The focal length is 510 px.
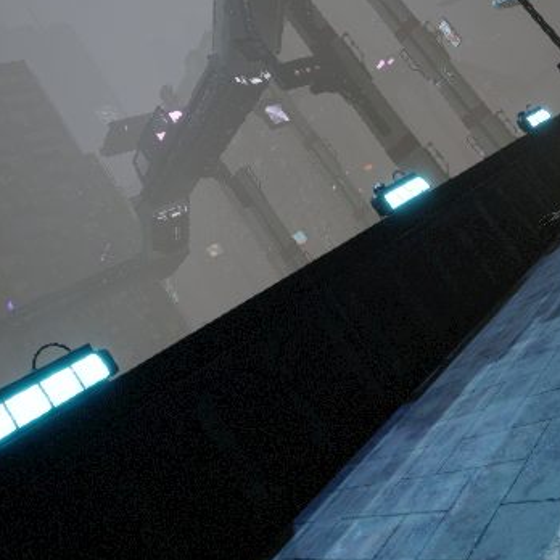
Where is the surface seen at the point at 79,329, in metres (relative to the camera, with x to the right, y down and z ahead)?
(-20.98, 4.73, 55.96)

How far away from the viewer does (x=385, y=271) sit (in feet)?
22.9

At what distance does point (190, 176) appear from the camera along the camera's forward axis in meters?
41.6

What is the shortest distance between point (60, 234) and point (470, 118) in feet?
152

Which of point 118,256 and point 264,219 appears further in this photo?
point 118,256

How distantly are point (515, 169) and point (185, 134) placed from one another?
31.6 meters

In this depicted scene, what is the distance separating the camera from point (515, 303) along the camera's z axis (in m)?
7.10

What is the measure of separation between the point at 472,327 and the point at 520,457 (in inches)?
164

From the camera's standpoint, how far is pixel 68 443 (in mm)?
4642

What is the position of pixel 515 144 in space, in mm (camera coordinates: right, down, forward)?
(5030, -2931, 10529)

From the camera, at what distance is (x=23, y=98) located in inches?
2578

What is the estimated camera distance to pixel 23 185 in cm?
6046

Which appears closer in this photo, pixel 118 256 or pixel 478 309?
pixel 478 309

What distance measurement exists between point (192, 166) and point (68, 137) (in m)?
33.4

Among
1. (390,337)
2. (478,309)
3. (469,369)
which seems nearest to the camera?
(469,369)

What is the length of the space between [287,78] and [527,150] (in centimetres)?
2054

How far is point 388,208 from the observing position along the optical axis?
25.5 ft

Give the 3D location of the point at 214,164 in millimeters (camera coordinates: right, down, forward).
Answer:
(-5504, -10007, 43106)

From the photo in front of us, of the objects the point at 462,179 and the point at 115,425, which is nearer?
the point at 115,425

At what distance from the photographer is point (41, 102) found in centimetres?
6540

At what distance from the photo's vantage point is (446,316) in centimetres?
720

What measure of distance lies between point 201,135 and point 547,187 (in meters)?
31.2

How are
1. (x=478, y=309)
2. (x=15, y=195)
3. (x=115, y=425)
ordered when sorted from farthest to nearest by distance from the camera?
1. (x=15, y=195)
2. (x=478, y=309)
3. (x=115, y=425)
